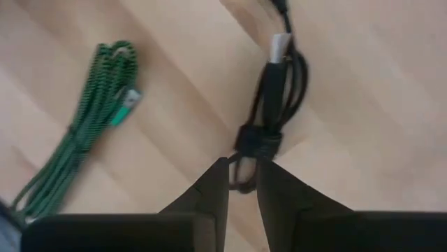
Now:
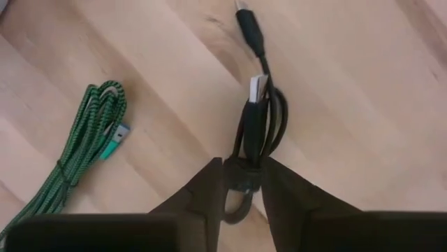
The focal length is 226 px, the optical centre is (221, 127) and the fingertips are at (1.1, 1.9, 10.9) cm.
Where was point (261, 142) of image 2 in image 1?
[279, 108]
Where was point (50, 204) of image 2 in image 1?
[63, 169]
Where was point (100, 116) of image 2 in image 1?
[111, 78]
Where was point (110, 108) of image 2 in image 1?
[121, 70]
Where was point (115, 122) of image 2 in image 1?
[127, 85]
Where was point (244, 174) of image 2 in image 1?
[260, 141]
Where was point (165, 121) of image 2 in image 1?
[179, 87]
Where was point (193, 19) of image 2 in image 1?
out of view
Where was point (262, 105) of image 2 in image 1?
[282, 67]
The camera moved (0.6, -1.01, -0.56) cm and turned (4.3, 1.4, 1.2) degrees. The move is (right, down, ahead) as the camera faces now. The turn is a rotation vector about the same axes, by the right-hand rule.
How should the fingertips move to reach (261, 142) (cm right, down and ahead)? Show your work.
Match in image 1: (279, 108)
Lens distortion: small
Corrected for the turn = (279, 108) rotated by (-4.3, -1.4, -1.2) degrees = (273, 124)
Parallax in y = 124 - 142 = -18 px
Pixels from centre = 124 - 127 = -3 px
Depth = (focal length · move down - pixels from centre · move ahead) / parallax = (226 · (-1.01) - (-3) · (-0.56)) / (-18) = (-228.26 - 1.68) / (-18) = -229.94 / (-18) = 12.8 cm
Right of the camera = (x - centre x) · depth / focal length = (261 - 221) · 12.8 / 226 = 2.3 cm
Down from the camera = (y - centre y) · depth / focal length = (142 - 127) · 12.8 / 226 = 0.8 cm
Offset = (right, down, depth) - fingertips = (2.3, 0.8, 12.8) - (1.1, 1.9, 10.9) = (1.2, -1.1, 1.9) cm
Between the fingers? no
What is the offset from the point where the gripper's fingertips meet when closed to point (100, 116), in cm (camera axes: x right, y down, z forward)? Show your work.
Match in image 1: (111, 78)
Lens distortion: small
Corrected for the turn = (111, 78) rotated by (-4.3, -1.4, -1.2) degrees = (105, 97)
Parallax in y = 97 - 116 = -19 px
Pixels from centre = 97 - 127 = -30 px
Depth = (focal length · move down - pixels from centre · move ahead) / parallax = (226 · (-1.01) - (-30) · (-0.56)) / (-19) = (-228.26 - 16.8) / (-19) = -245.06 / (-19) = 12.9 cm
Right of the camera = (x - centre x) · depth / focal length = (100 - 221) · 12.9 / 226 = -6.9 cm
Down from the camera = (y - centre y) · depth / focal length = (116 - 127) · 12.9 / 226 = -0.6 cm
Offset = (right, down, depth) - fingertips = (-6.9, -0.6, 12.9) - (1.1, 1.9, 10.9) = (-8.0, -2.5, 2.0) cm
Between the fingers? no
